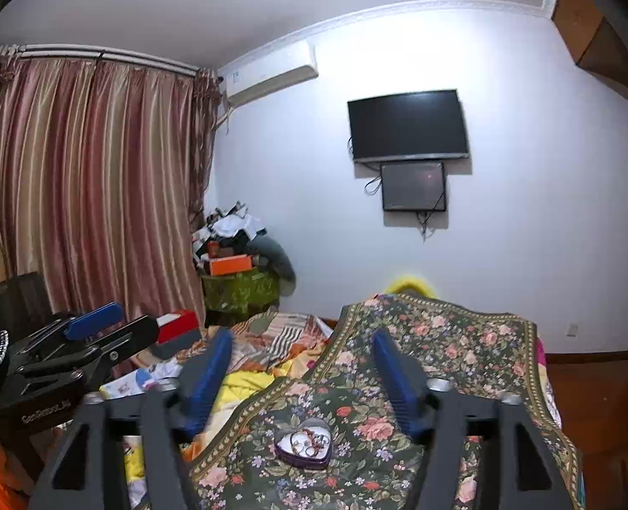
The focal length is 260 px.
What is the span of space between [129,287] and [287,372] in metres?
1.397

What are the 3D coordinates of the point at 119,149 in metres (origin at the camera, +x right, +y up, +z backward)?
(-1.364, 0.780, -1.383)

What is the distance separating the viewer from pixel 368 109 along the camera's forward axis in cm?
143.9

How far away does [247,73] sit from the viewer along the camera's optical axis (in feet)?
5.696

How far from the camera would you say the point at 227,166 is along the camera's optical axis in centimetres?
213.1

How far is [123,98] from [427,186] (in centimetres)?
219.8

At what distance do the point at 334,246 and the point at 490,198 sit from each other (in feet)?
3.517

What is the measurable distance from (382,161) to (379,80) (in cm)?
58.8

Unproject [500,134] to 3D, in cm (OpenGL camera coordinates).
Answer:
(109.5, 71.1, -113.1)

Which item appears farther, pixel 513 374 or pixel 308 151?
pixel 308 151

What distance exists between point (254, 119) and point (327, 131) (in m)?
0.692

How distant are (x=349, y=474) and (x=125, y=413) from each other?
1.324 feet

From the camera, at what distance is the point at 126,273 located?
1.448 metres

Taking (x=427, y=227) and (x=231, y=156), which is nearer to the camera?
(x=427, y=227)

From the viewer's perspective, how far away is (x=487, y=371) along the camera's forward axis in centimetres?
60.0

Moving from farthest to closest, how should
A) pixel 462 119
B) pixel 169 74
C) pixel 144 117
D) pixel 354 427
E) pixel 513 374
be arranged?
pixel 169 74 > pixel 144 117 > pixel 462 119 > pixel 513 374 > pixel 354 427

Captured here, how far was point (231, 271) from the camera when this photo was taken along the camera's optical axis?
5.418 feet

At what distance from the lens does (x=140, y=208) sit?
1.573 meters

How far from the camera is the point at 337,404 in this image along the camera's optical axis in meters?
0.456

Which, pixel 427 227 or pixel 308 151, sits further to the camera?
pixel 308 151

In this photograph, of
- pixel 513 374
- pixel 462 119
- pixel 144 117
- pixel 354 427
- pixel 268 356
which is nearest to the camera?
pixel 354 427

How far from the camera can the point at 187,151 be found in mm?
1886

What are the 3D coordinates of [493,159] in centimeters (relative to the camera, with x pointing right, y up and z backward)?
(103.9, 56.3, -118.8)
